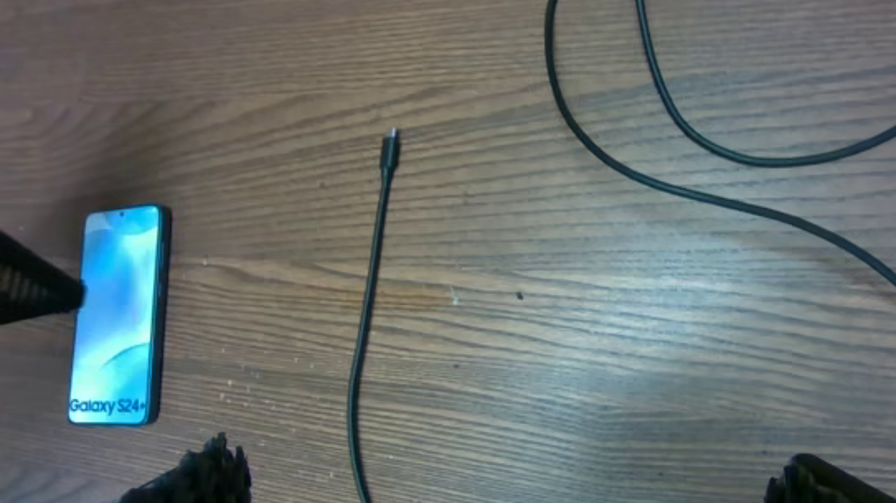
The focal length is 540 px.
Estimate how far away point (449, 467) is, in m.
0.315
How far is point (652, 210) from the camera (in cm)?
30.4
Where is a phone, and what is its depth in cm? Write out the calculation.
Position in the image: (119, 332)
Endpoints: (112, 424), (126, 208)
Size in pixels = √((126 - 112)² + (424 - 208)²) = 216 px
Actual size ≈ 15.5 cm
Distance from the camera = focal length × actual size / size in pixels = 540 × 15.5 / 216 = 38.8 cm
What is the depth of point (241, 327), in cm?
36.4
